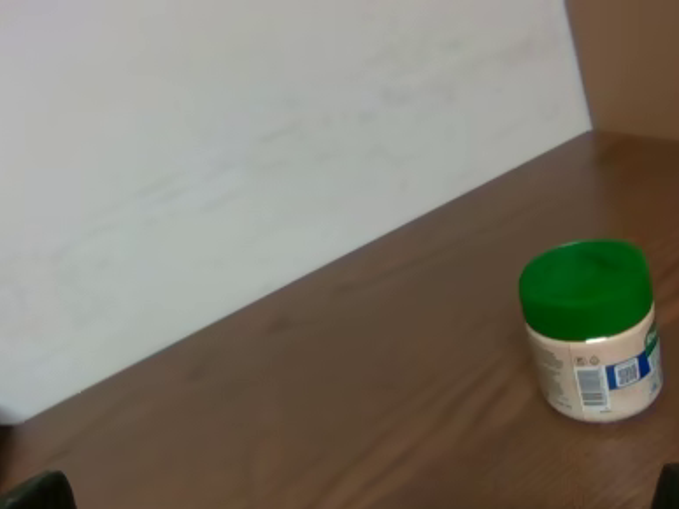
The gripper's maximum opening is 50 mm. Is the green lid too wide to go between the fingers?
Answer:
Yep
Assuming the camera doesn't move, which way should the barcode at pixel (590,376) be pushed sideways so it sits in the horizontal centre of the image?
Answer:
Left
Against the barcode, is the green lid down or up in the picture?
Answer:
Up
